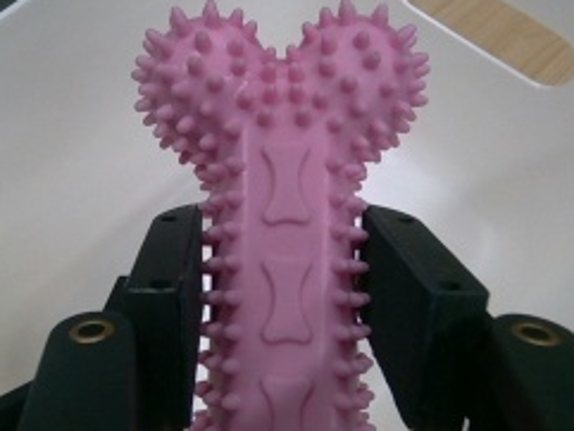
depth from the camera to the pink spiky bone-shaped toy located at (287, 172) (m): 0.085
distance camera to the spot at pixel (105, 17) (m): 0.180
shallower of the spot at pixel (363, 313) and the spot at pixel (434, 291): spot at pixel (434, 291)
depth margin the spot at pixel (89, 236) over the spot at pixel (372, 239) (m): 0.160
